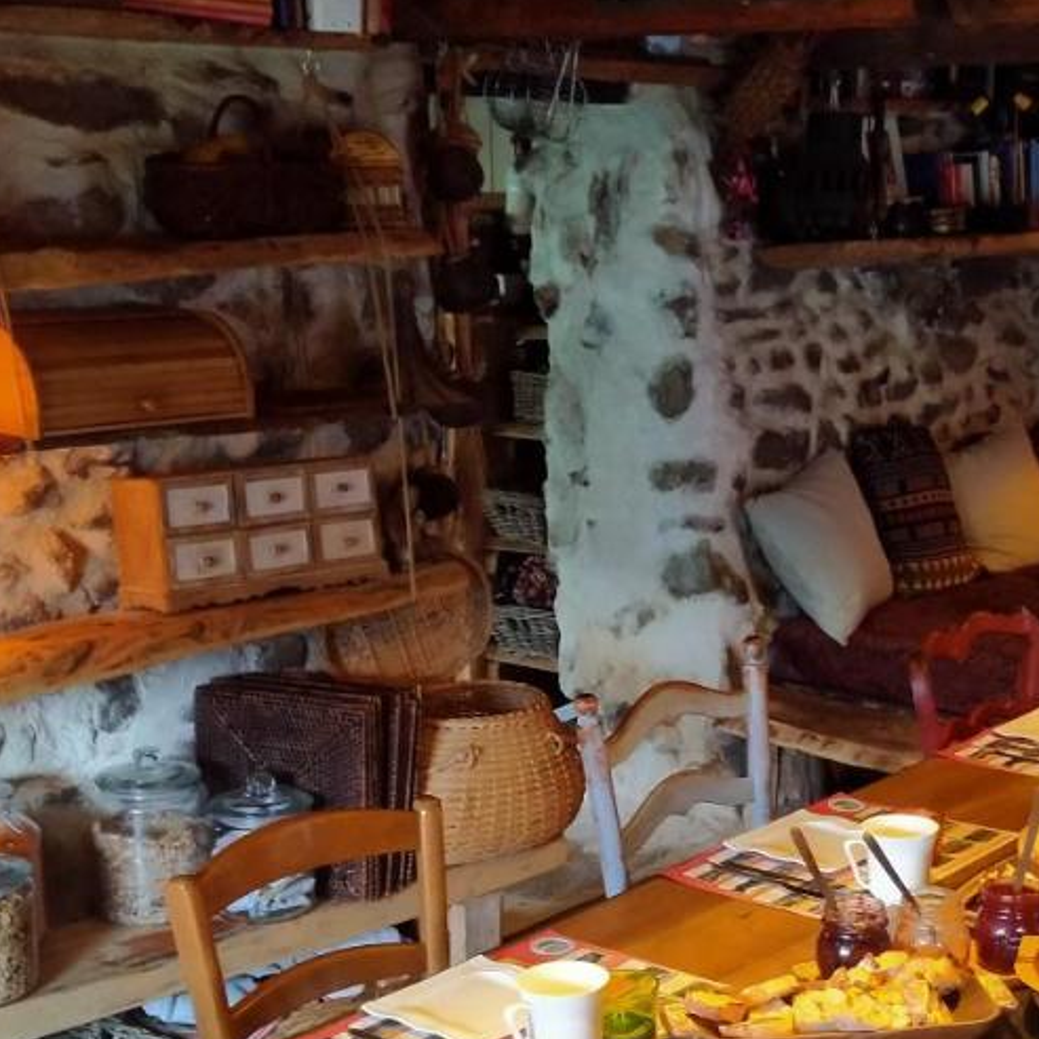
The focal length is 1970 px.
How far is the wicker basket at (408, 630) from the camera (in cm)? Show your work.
Edges: (326, 631), (490, 631)
Actual size ≈ 32.2 cm
Size in pixels = 490 - 326 = 164 px
Depth = focal length × actual size / size in pixels = 1970 × 32.2 / 164 = 386.8 cm
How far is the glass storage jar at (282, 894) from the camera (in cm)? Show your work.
Edges: (262, 772), (262, 922)
Actual size ≈ 26.4 cm
Size in pixels = 922 - 772 = 150 px
Depth = focal length × actual size / size in pixels = 1970 × 26.4 / 150 = 346.7 cm
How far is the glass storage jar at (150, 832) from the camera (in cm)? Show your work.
Edges: (150, 755), (150, 930)
Actual size ≈ 29.9 cm
Size in pixels = 930 - 755 = 175 px
Depth = focal length × actual size / size in pixels = 1970 × 29.9 / 175 = 336.6 cm
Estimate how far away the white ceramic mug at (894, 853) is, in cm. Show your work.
Edges: (897, 811), (897, 905)
Actual size ≈ 11.6 cm
Size in pixels = 905 - 811 = 94 px
Depth = focal length × actual size / size in pixels = 1970 × 11.6 / 94 = 243.1 cm
